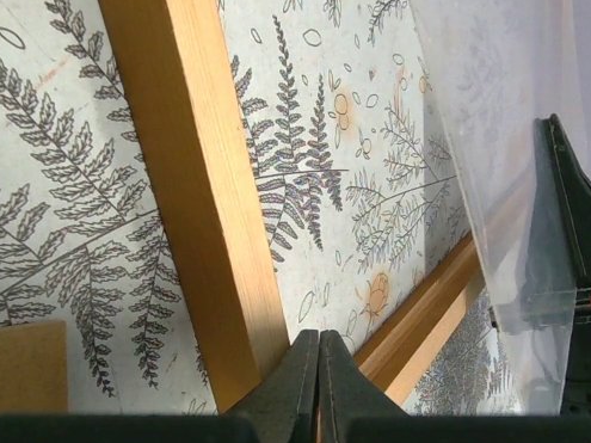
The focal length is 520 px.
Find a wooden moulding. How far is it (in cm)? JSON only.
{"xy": [161, 17], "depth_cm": 10.3}
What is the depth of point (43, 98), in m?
0.101
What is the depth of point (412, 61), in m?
0.239
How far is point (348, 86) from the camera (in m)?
0.195
